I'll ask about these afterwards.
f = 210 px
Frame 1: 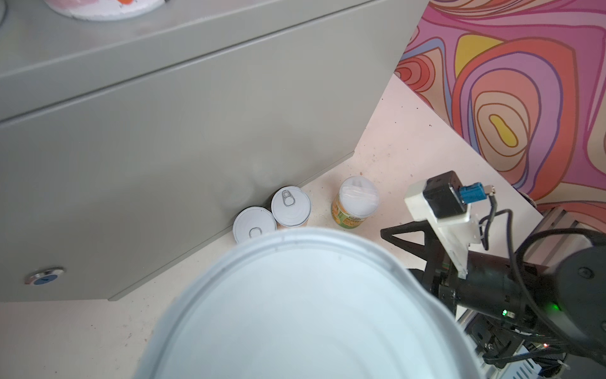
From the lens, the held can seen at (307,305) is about 3.3 in away.
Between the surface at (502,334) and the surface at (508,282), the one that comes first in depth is the surface at (508,282).
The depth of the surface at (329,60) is 8.7 in.
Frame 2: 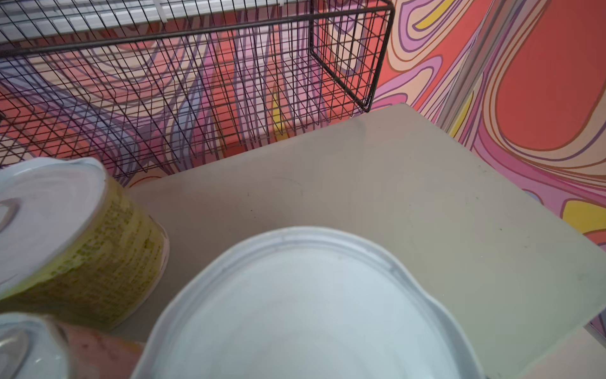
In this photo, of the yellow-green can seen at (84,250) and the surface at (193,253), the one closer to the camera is the yellow-green can seen at (84,250).
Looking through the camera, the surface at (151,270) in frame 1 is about 14.3 in away.
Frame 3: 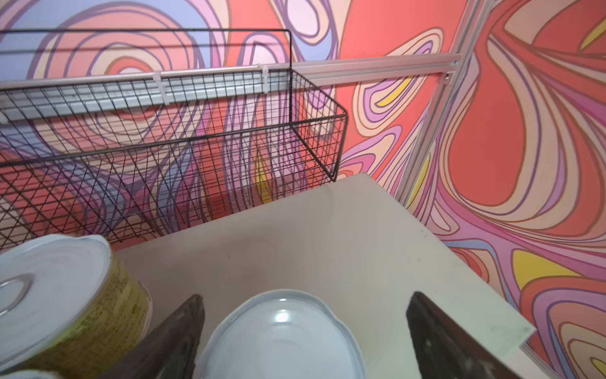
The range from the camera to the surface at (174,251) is 8.1 in.
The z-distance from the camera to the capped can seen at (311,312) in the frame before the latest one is 3.2 in.
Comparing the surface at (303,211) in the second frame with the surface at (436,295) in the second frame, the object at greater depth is the surface at (303,211) in the second frame.
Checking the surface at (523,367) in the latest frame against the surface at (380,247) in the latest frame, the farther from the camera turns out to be the surface at (523,367) in the latest frame.
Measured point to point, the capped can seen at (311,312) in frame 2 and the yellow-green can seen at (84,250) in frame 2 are 4.0 in apart.
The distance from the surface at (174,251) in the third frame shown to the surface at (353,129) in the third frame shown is 16.5 in.
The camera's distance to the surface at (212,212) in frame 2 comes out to 6.6 in.
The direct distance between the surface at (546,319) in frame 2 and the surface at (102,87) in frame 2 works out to 18.4 in.
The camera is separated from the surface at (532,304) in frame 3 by 18.6 in.
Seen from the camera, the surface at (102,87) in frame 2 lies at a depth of 10.9 in.
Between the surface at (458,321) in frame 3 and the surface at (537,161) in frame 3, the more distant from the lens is the surface at (537,161) in frame 3.
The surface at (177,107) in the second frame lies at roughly 13.0 in from the camera.
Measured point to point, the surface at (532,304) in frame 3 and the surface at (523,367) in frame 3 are 4.9 in apart.
